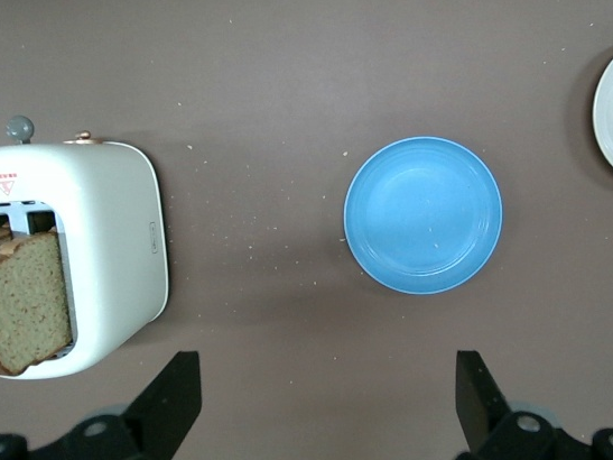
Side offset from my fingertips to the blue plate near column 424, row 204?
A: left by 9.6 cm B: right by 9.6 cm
B: right by 9.6 cm
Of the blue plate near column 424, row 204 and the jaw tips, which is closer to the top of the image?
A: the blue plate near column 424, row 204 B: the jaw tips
A: the blue plate near column 424, row 204
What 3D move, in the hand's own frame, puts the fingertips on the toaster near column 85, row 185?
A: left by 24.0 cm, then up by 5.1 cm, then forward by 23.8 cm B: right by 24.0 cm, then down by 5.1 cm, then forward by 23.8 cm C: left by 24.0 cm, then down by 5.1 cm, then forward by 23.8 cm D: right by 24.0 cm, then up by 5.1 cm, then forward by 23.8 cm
A: left by 24.0 cm, then up by 5.1 cm, then forward by 23.8 cm
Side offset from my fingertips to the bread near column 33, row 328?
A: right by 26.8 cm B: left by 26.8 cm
B: left by 26.8 cm
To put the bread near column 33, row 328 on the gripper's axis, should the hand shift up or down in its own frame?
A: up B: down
B: down
